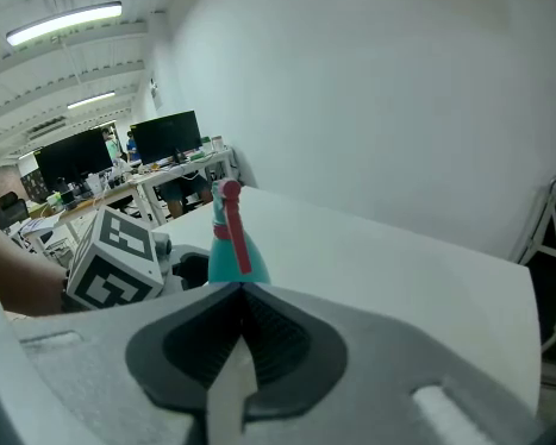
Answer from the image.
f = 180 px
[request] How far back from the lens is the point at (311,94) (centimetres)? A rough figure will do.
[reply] About 95 centimetres.
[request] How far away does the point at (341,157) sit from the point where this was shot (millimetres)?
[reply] About 1077 millimetres.
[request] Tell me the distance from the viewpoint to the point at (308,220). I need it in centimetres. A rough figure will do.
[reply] About 45 centimetres.
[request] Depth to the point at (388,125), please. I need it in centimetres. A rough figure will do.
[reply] About 79 centimetres.
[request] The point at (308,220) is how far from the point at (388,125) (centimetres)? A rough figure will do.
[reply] About 77 centimetres.
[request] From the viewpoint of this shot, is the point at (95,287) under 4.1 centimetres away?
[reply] No.
